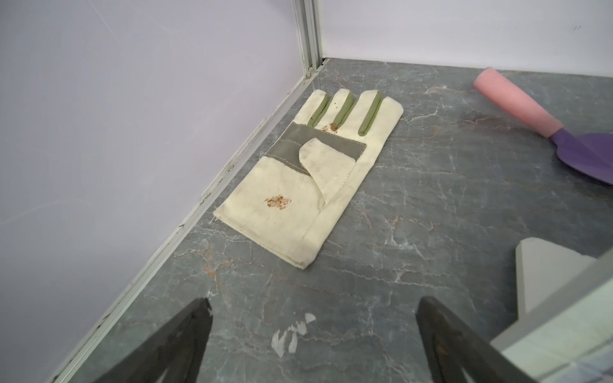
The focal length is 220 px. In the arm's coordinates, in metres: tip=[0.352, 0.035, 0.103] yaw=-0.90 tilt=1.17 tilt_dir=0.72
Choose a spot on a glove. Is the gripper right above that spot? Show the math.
Glove: pixel (307, 185)
Where the gripper would land: (325, 340)
Gap right in the picture ≈ -0.012 m
Gap up in the picture ≈ 0.142 m
Picture right, in the arm's axes = (cos(yaw), sin(yaw)) = (cos(-0.90), sin(-0.90)) = (0.622, -0.783)
Picture up, in the arm's axes = (-sin(yaw), cos(yaw)) = (0.783, 0.622)
Move = gap right * picture right + gap up * picture up = -0.012 * (0.622, -0.783) + 0.142 * (0.783, 0.622) = (0.104, 0.098) m
New position = tip + move = (0.352, 0.035) + (0.104, 0.098) = (0.456, 0.133) m
Distance to move = sqrt(0.104^2 + 0.098^2) = 0.143 m
Lined up (within 0.02 m)? 0.143 >= 0.02, so no
